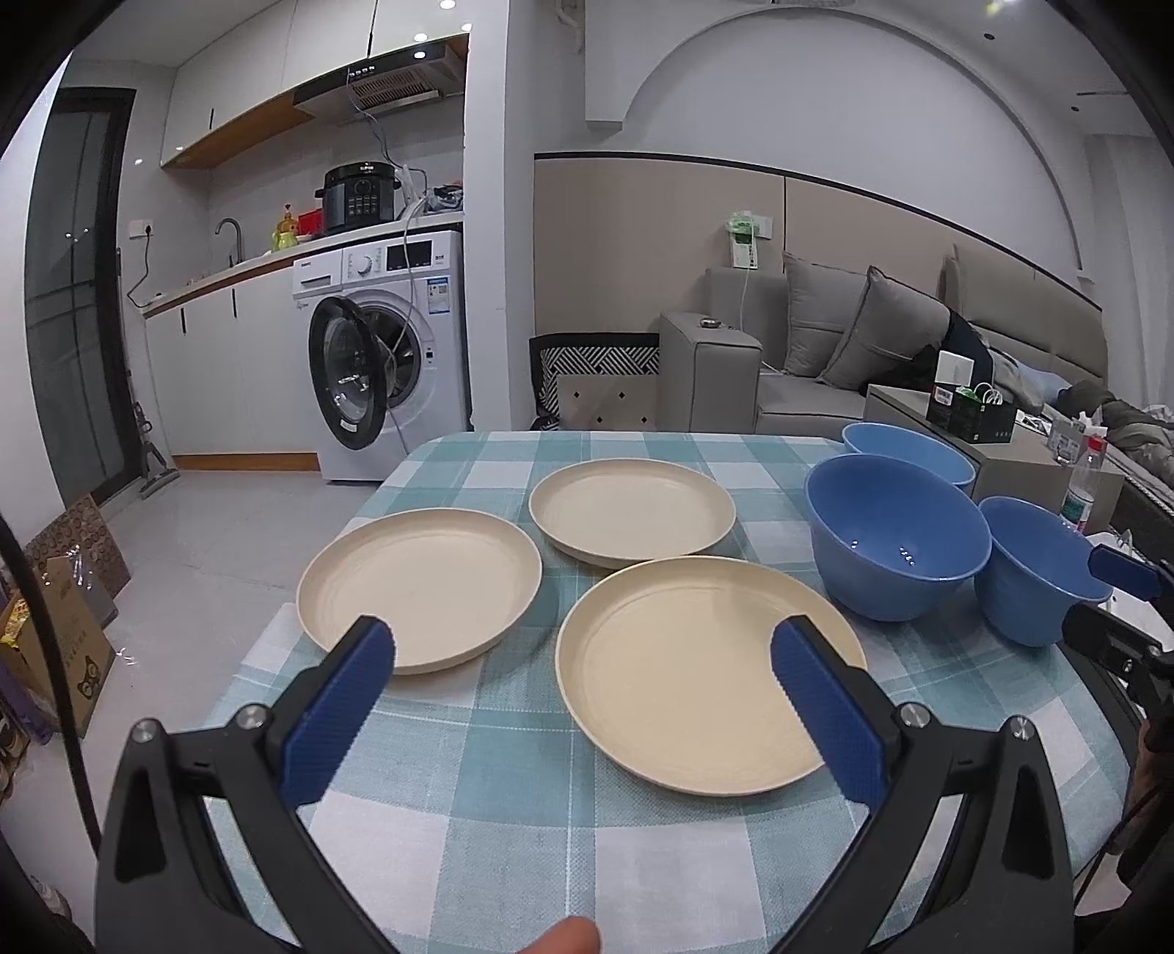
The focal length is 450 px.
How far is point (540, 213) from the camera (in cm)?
159.1
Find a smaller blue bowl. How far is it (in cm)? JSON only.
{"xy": [927, 452], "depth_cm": 43.1}
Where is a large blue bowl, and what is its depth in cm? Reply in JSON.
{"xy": [899, 534], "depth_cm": 33.4}
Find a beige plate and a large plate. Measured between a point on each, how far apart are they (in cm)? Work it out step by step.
Beige plate: at (662, 654), depth: about 28.1 cm
Large plate: at (613, 514), depth: about 45.6 cm
Offset across the image: about 8.6 cm
Depth offset = 45.6 - 28.1 = 17.5 cm
Straight-line distance = sqrt(offset across the image^2 + depth offset^2) = sqrt(8.6^2 + 17.5^2) = 19.5 cm
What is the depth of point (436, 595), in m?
0.340
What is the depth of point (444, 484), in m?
0.525
